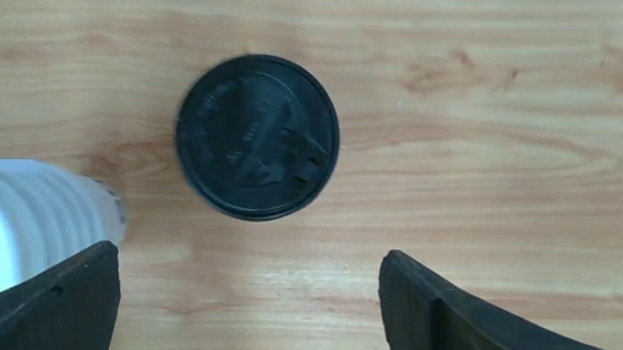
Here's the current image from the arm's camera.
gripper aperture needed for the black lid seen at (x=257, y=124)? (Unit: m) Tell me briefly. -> 0.085 meters
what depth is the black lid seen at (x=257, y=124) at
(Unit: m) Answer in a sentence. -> That's 0.273 meters.
